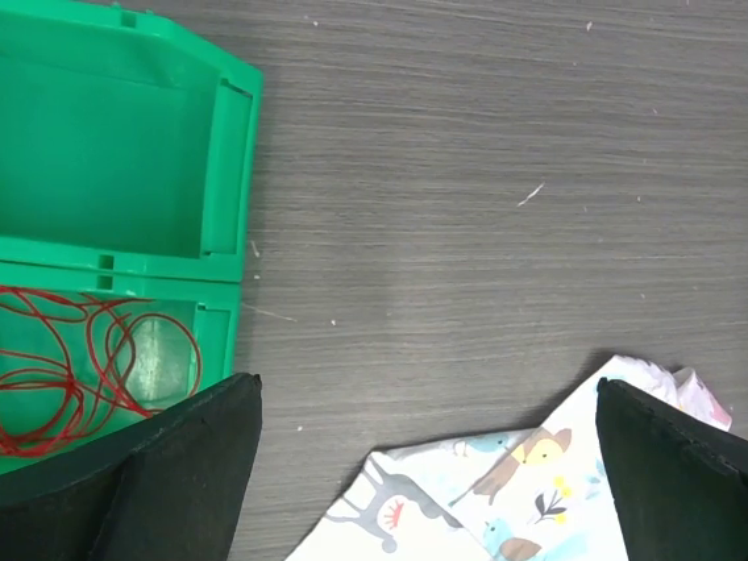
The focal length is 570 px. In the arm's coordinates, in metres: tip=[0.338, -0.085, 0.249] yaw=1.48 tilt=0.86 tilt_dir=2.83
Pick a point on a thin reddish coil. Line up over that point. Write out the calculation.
Thin reddish coil: at (52, 374)
Spot straight below the gripper: (350, 332)
Offset right in the image ≈ -0.177 m
Offset up in the image ≈ -0.022 m
Image right, in the arm's axes = (cos(yaw), sin(yaw)) = (cos(1.48), sin(1.48)) = (0.091, 0.996)
Image up, in the arm's axes = (-sin(yaw), cos(yaw)) = (-0.996, 0.091)
Move = offset right × image right + offset up × image up = -0.177 × (0.091, 0.996) + (-0.022) × (-0.996, 0.091) = (0.006, -0.178) m
New position = tip + move = (0.338, -0.085) + (0.006, -0.178) = (0.344, -0.263) m
Distance to move = √(0.006² + (-0.178)²) = 0.178 m
Already lined up (within 0.02 m)? 0.178 ≥ 0.02, so no
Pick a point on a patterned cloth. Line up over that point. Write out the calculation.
Patterned cloth: at (466, 540)
Spot straight below the gripper: (350, 332)
Offset right in the image ≈ 0.079 m
Offset up in the image ≈ -0.146 m
Image right, in the arm's axes = (cos(yaw), sin(yaw)) = (cos(1.48), sin(1.48)) = (0.091, 0.996)
Image up, in the arm's axes = (-sin(yaw), cos(yaw)) = (-0.996, 0.091)
Move = offset right × image right + offset up × image up = 0.079 × (0.091, 0.996) + (-0.146) × (-0.996, 0.091) = (0.153, 0.065) m
New position = tip + move = (0.338, -0.085) + (0.153, 0.065) = (0.491, -0.020) m
Distance to move = √(0.153² + 0.065²) = 0.166 m
Already lined up (within 0.02 m)? 0.166 ≥ 0.02, so no
